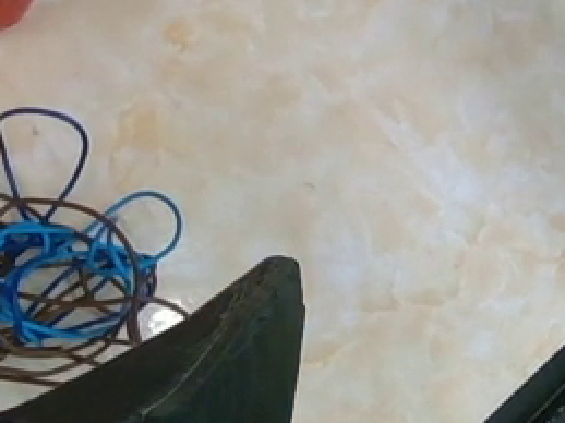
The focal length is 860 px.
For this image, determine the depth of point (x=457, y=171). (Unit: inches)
16 in from the camera.
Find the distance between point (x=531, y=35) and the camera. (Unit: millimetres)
It's about 456 mm away.
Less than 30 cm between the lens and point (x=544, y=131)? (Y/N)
N
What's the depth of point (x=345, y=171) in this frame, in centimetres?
38 cm.
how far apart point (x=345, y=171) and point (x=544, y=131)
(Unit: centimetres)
About 13 cm.
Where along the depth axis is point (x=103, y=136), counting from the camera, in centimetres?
It's 34 cm away.
